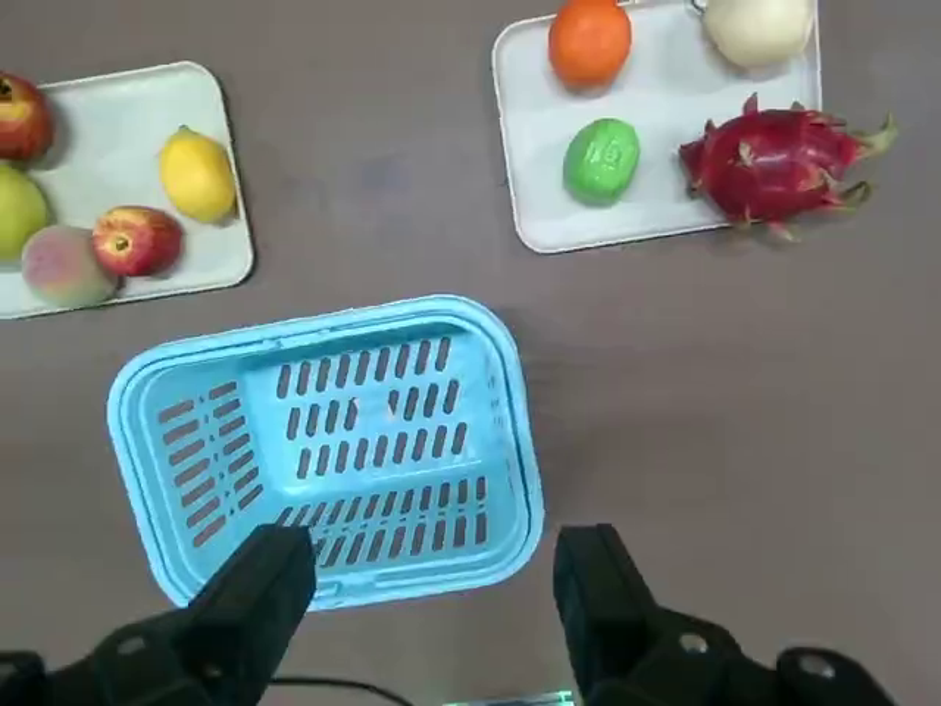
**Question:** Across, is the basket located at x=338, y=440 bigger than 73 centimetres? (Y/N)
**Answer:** N

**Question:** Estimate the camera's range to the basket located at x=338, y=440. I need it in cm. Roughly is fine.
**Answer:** 62 centimetres from the camera.

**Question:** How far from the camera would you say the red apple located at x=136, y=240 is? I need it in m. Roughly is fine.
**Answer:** Depth: 0.54 metres.

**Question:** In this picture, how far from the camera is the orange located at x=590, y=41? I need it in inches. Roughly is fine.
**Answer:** 19 inches or so.

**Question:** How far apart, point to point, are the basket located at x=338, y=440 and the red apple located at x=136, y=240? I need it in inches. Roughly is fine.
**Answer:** Close to 11 inches.

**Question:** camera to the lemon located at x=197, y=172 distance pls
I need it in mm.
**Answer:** It's 520 millimetres away.

